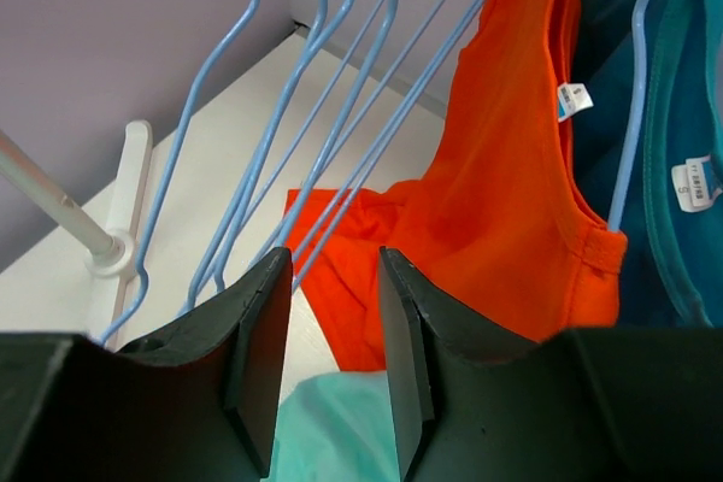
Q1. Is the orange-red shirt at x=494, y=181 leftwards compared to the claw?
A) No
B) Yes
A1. A

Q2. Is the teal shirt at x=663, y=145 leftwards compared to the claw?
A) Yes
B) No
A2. B

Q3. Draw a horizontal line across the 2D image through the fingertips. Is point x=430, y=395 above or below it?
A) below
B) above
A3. A

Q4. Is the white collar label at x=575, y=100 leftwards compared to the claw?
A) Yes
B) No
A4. B

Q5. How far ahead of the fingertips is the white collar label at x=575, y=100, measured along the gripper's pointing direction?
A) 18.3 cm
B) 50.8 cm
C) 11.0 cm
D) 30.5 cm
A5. C

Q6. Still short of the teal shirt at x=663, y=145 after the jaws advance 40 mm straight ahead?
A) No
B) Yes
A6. B

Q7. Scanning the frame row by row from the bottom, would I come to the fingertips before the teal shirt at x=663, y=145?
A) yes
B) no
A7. A

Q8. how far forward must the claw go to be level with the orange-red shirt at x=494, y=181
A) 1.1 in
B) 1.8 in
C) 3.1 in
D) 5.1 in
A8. D

